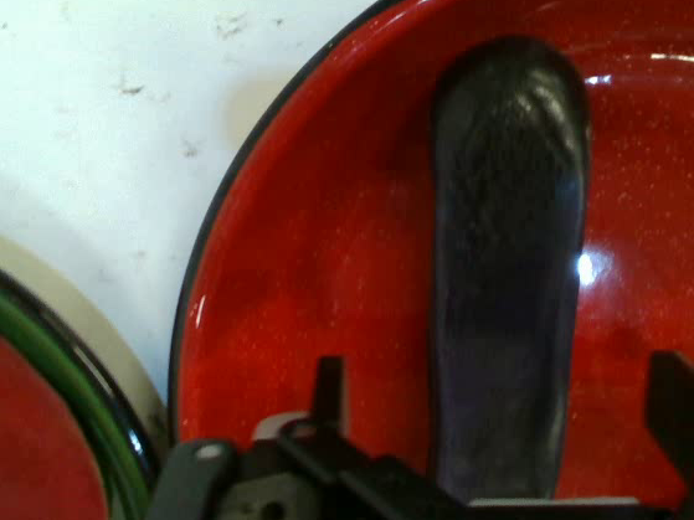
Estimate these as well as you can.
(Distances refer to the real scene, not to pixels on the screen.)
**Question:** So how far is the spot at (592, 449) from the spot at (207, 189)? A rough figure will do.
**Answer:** 5 inches.

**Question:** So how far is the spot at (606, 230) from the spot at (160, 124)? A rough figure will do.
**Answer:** 5 inches.

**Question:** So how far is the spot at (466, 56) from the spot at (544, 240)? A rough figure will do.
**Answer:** 2 inches.

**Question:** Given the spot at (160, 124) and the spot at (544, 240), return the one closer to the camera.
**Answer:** The spot at (544, 240).

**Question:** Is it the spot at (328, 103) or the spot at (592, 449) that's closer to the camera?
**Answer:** The spot at (328, 103).

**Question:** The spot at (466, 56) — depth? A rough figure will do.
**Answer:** 7 inches.

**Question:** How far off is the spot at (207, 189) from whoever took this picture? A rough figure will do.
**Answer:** 9 inches.

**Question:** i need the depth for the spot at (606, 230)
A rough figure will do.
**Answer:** 8 inches.

